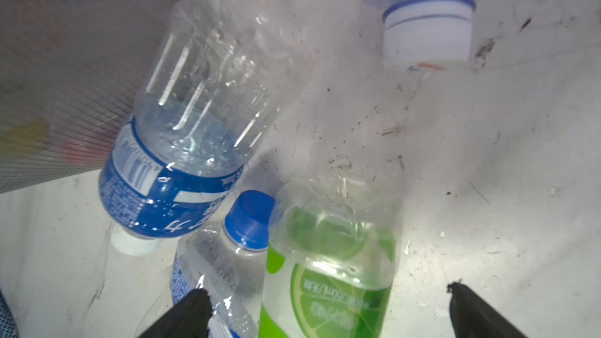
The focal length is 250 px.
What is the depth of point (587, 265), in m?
0.116
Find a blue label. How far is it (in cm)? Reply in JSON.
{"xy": [161, 201], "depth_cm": 12.4}
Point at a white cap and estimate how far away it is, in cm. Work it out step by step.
Position in the image: (427, 26)
Edge pixels: (384, 33), (471, 33)
Apparent span = 471 - 384 = 87 px
Real span ≈ 3.0 cm
Distance from the camera = focal length × real span / apparent span = 250 × 3.0 / 87 = 8.6 cm
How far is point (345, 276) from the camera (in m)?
0.099
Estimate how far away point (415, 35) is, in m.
0.089
